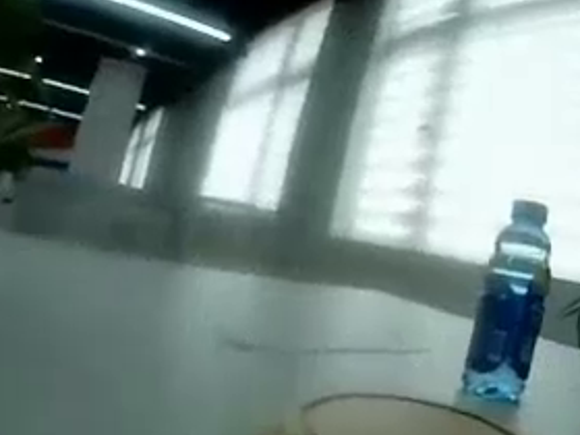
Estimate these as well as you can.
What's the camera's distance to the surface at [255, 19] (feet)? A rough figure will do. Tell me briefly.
I'd estimate 13 ft.
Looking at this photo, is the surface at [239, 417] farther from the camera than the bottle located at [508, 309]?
No
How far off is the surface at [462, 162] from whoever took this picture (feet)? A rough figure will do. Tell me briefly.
About 6 ft.
